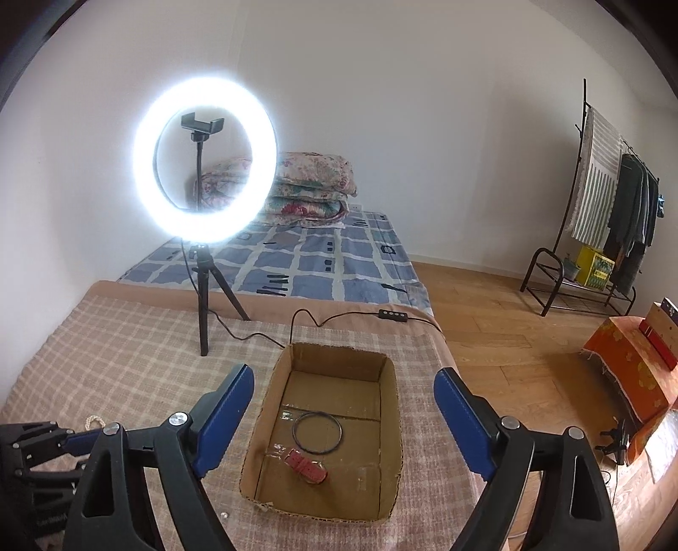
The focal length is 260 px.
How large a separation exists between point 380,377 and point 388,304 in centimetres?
26.0

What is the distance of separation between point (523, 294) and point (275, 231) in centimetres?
168.4

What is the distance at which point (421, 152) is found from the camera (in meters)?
1.378

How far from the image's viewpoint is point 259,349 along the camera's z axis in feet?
1.553

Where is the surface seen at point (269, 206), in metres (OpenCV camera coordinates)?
(-0.321, -0.399, 1.099)

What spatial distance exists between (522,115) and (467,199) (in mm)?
805

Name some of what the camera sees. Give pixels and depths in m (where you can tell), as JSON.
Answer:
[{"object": "cardboard box", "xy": [263, 424], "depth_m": 0.295}, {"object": "red watch", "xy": [307, 466], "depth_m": 0.251}, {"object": "dark ring-shaped bangle", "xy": [318, 433]}]

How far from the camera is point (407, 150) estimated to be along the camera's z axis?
137.7 cm

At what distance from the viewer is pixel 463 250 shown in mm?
1712

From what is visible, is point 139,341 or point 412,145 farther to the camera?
point 412,145

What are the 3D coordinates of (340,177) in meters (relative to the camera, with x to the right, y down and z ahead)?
(-0.004, -0.479, 0.996)

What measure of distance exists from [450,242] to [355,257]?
41.73 inches

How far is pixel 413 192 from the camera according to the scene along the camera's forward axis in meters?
1.521

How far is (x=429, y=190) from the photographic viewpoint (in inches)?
59.18

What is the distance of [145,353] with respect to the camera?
405mm

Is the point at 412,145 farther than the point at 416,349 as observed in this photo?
Yes

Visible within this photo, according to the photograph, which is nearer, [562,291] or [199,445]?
[199,445]

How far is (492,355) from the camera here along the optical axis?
1.004 metres
